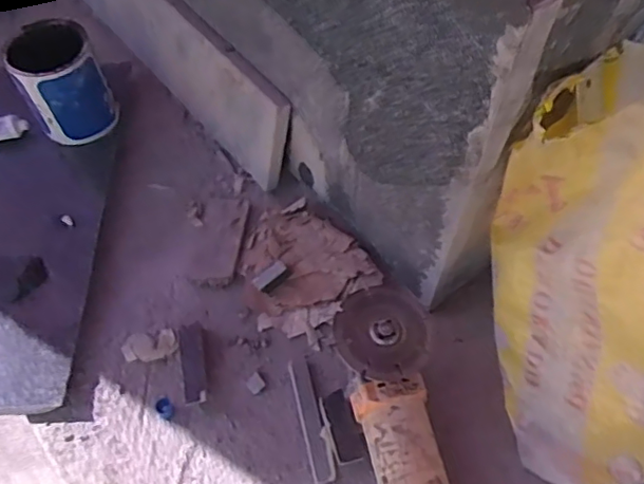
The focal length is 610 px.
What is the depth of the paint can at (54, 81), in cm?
77.7
